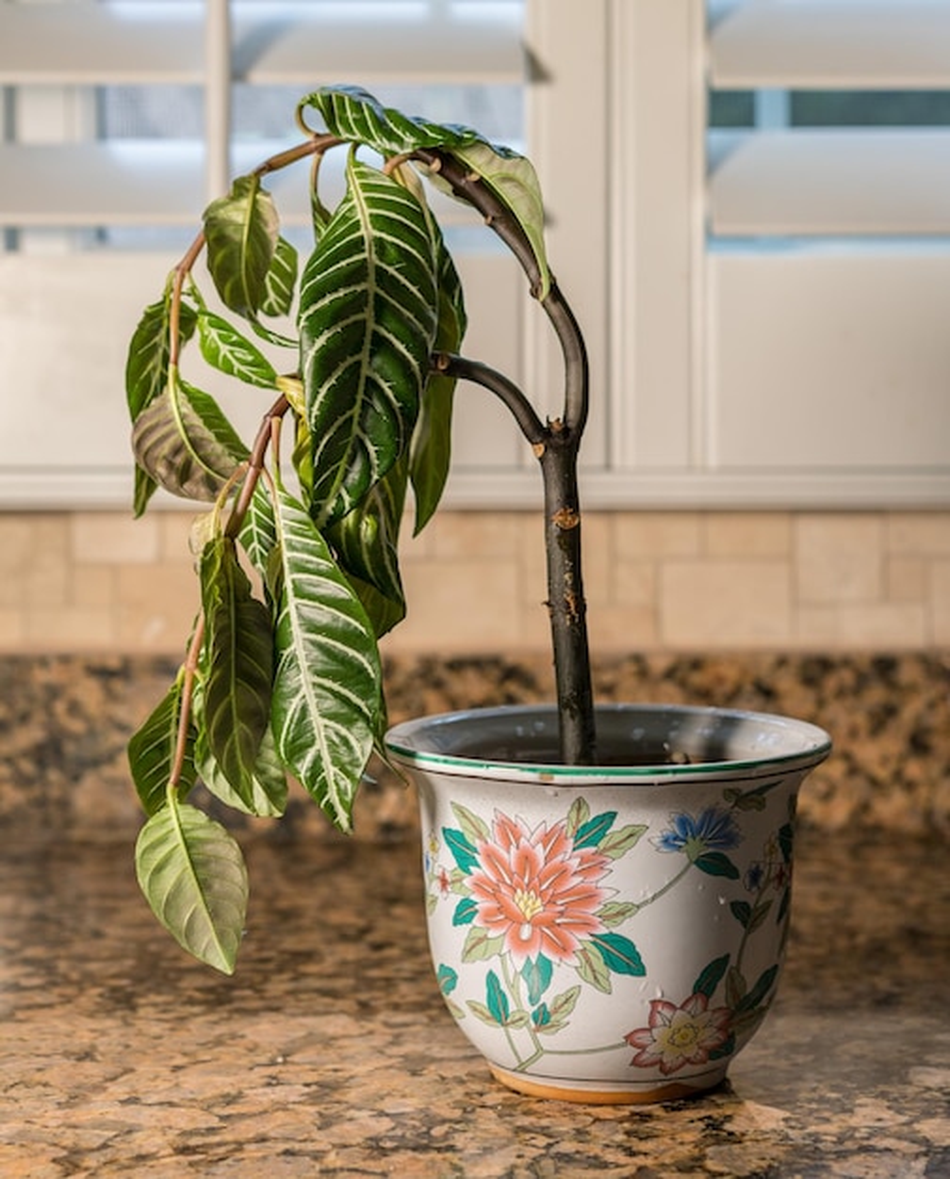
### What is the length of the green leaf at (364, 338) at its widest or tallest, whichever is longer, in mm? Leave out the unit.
140

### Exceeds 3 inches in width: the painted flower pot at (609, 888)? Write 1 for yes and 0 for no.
1

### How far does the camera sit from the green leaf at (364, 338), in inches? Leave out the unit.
38

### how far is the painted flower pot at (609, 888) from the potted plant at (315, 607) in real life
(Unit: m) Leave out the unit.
0.17

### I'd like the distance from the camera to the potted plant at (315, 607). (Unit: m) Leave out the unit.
0.98

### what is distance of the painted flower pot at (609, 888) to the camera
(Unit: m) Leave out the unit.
1.00

